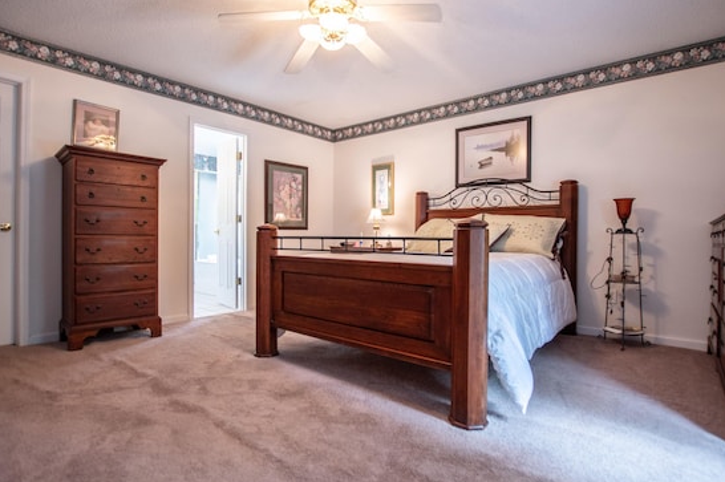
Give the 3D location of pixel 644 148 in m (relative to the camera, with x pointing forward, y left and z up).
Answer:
(3.29, -2.36, 0.77)

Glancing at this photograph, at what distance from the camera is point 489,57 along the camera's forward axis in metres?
3.32

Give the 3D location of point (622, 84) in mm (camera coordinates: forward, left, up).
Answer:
(3395, -2231, 1344)

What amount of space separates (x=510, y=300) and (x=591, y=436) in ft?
2.28

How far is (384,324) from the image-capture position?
83.1 inches

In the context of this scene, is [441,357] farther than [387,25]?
No

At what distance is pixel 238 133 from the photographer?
445 cm

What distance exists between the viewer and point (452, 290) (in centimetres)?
183

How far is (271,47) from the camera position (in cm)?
313

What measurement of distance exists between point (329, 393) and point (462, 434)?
2.46ft

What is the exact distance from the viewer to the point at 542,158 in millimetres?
3845

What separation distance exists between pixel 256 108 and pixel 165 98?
104 centimetres

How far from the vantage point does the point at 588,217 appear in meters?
3.57

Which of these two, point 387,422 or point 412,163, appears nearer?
point 387,422

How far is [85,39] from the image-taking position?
307 cm

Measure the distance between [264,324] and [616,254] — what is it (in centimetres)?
303

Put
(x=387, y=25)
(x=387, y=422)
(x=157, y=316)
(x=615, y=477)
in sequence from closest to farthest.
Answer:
(x=615, y=477)
(x=387, y=422)
(x=387, y=25)
(x=157, y=316)

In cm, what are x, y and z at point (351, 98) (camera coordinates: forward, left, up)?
(432, 12, 156)

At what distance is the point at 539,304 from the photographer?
253 centimetres

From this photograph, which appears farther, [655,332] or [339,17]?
[655,332]

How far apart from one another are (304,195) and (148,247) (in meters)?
2.27

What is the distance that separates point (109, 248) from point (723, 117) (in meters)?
4.86

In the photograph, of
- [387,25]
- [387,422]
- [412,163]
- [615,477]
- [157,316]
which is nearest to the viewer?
[615,477]
